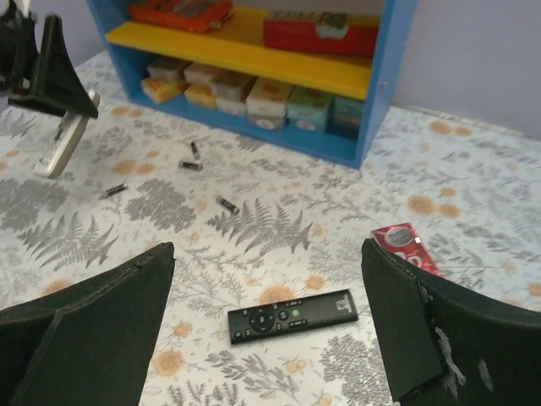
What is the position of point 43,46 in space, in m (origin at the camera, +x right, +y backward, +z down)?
(-0.256, -0.370, -0.180)

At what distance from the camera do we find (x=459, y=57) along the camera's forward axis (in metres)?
0.571

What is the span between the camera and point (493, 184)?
0.517 meters

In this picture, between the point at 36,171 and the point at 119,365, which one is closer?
the point at 119,365

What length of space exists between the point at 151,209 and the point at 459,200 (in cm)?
47.3

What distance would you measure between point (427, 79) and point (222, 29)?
1.277 ft

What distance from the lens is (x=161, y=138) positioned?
2.058 feet

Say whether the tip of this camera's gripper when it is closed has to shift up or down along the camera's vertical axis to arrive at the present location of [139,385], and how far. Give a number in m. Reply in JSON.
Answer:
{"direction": "down", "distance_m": 0.040}

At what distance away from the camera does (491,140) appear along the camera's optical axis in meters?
0.582

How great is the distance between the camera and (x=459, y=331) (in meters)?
0.072

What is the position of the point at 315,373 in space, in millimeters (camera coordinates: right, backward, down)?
(49, -360, 182)

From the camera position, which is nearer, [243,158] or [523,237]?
[523,237]

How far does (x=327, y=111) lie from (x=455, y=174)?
232 millimetres

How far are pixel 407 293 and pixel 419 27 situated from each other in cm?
61.1

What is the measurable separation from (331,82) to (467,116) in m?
0.341

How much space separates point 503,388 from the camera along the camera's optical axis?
6.2 centimetres

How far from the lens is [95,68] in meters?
0.816

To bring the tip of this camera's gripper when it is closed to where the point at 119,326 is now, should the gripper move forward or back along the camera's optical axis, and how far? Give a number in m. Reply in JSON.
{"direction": "back", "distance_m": 0.054}

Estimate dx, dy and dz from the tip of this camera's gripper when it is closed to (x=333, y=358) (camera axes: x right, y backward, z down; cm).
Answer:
(7.1, -22.0, 15.0)

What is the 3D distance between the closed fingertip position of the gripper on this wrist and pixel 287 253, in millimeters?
312

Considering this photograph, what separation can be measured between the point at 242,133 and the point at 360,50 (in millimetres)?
245

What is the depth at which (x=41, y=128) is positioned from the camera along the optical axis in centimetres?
66.5

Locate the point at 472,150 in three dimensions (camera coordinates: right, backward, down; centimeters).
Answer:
(34.8, -56.7, -9.6)

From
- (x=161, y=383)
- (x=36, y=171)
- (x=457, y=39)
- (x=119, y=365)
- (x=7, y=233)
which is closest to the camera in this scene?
(x=119, y=365)

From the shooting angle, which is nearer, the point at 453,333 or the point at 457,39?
the point at 453,333

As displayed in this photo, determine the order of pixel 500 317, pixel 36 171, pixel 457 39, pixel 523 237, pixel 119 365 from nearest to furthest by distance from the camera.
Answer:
pixel 500 317 < pixel 119 365 < pixel 36 171 < pixel 523 237 < pixel 457 39

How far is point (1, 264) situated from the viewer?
46.5 cm
